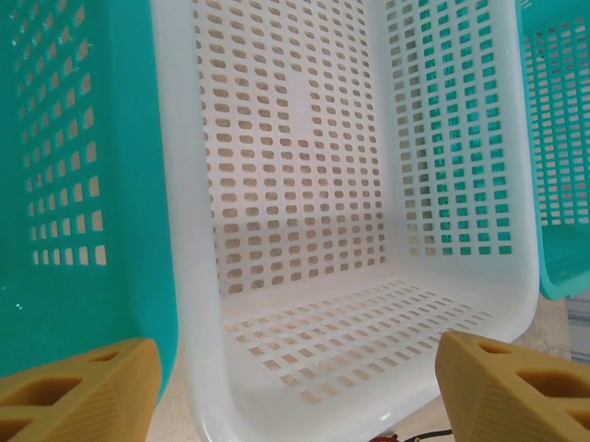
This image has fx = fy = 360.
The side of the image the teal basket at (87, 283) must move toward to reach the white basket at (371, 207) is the right.
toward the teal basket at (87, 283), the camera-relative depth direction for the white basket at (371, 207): closer
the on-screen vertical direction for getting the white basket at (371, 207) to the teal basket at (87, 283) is down
